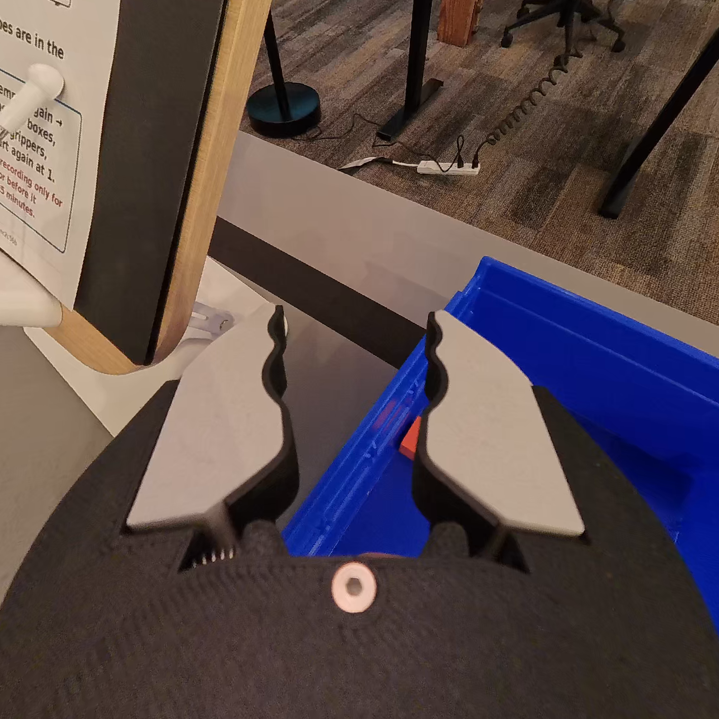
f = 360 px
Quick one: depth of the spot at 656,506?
approximately 26.7 cm
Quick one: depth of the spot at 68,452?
approximately 29.4 cm
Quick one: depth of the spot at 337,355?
approximately 32.5 cm
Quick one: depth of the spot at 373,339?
approximately 33.0 cm
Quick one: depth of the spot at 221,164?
approximately 10.9 cm
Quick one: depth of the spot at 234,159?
approximately 44.7 cm
